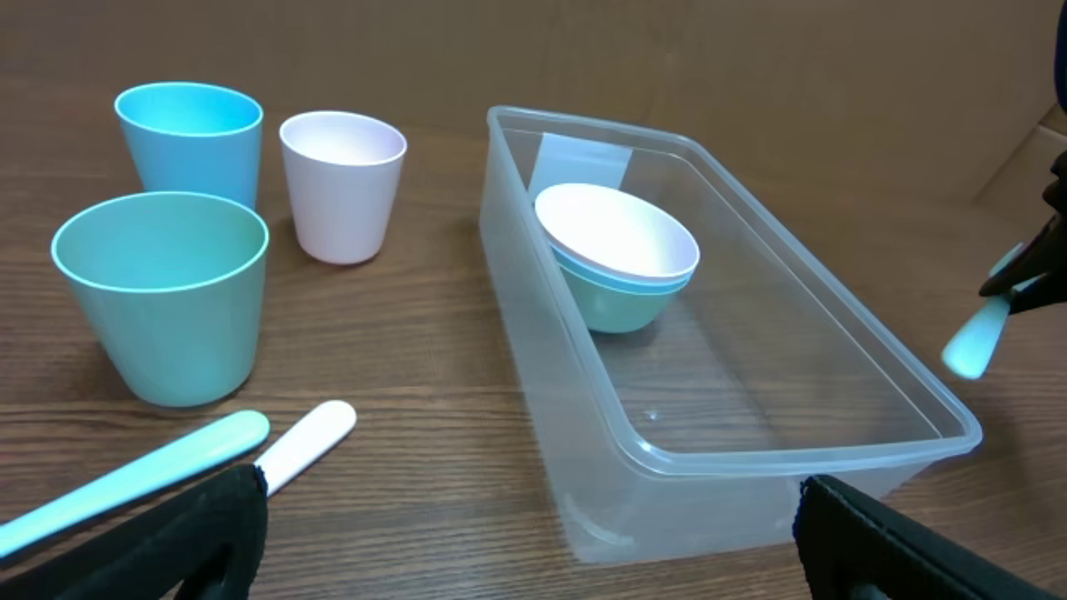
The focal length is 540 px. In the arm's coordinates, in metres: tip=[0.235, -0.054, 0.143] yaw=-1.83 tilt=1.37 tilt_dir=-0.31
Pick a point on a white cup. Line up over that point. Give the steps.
White cup: at (335, 175)
Spot straight below the gripper: below the picture
Error right in the picture ~ -0.099 m
Error up in the picture ~ 0.241 m
Picture right, in the arm's axes = (cos(yaw), sin(yaw)) = (cos(-1.83), sin(-1.83)) = (-0.256, -0.967)
Picture up, in the arm's axes = (-sin(yaw), cos(yaw)) = (0.967, -0.256)
Move = error right * picture right + error up * picture up = -0.099 * (-0.256, -0.967) + 0.241 * (0.967, -0.256) = (0.258, 0.034) m
Target = tip + move = (0.235, -0.054) + (0.258, 0.034) = (0.493, -0.020) m
Distance to move = sqrt(0.258**2 + 0.034**2) = 0.260 m
Lined up before moving (within 0.02 m)? 0.260 >= 0.02, so no
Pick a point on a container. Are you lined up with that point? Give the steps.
Container: at (764, 390)
Spot straight below the gripper: below the picture
Error right in the picture ~ 0.196 m
Error up in the picture ~ 0.196 m
Picture right, in the arm's axes = (cos(yaw), sin(yaw)) = (cos(-1.83), sin(-1.83)) = (-0.256, -0.967)
Picture up, in the arm's axes = (-sin(yaw), cos(yaw)) = (0.967, -0.256)
Move = error right * picture right + error up * picture up = 0.196 * (-0.256, -0.967) + 0.196 * (0.967, -0.256) = (0.139, -0.240) m
Target = tip + move = (0.235, -0.054) + (0.139, -0.240) = (0.374, -0.294) m
Distance to move = sqrt(0.139**2 + (-0.240)**2) = 0.277 m
Lined up (within 0.02 m)? 0.277 >= 0.02, so no
